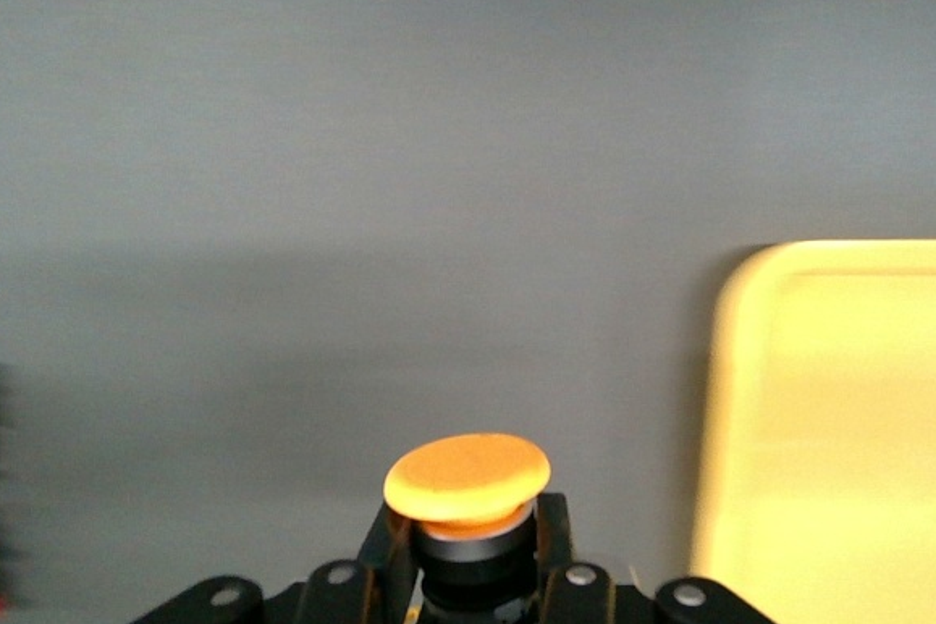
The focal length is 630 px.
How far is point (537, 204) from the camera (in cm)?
32.3
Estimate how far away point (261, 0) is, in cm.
30.0
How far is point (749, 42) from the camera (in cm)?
29.7
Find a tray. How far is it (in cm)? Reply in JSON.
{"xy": [855, 459], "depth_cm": 35.6}
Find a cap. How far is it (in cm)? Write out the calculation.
Location: (469, 480)
Endpoints: (383, 488), (550, 475)
Size in pixels = sqrt((550 - 383)**2 + (488 - 475)**2) = 168 px
True size ~ 4.0 cm
Distance = focal length * true size / size in pixels = 630 * 4.0 / 168 = 15.0 cm
